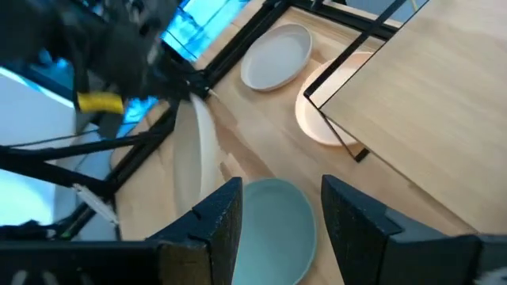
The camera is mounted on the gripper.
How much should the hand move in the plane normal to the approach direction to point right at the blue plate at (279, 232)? 2.3 cm right; 23.0 cm down
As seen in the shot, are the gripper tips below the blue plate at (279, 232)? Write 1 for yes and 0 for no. 0
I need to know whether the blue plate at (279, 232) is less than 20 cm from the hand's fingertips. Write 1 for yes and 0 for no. 0
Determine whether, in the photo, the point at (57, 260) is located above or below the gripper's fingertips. below
